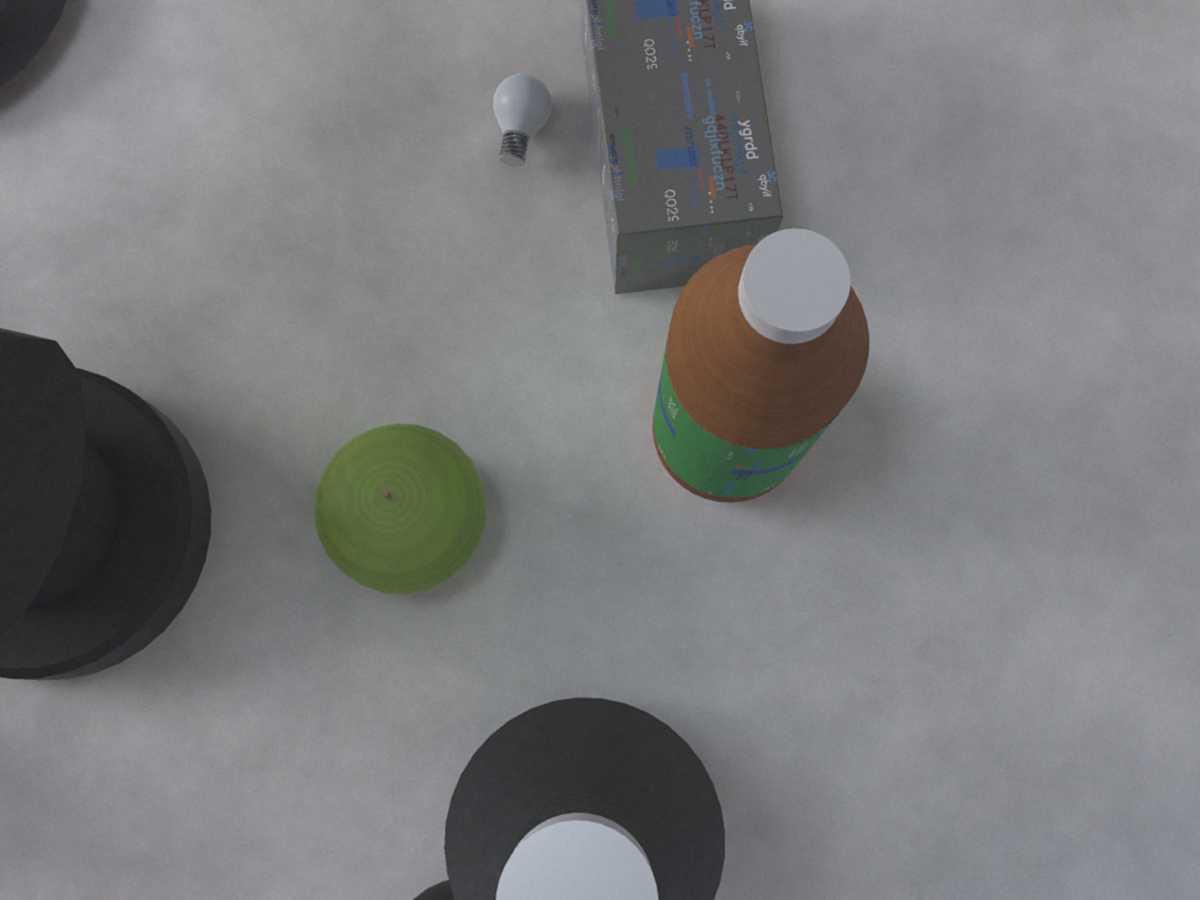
The distance between the camera and point 709,78 comes out to 517 millimeters.
The offset in depth of the bulb at 520,114 relative to the bottle at 757,364 is 174 millimeters.
The box at 678,135 lies at roughly 513 millimeters from the camera.
Comparing point 745,193 and point 804,239, the smaller distance from the camera belongs to point 804,239.
In this photo, of point 776,105 and point 459,538, the more distant one is point 776,105.
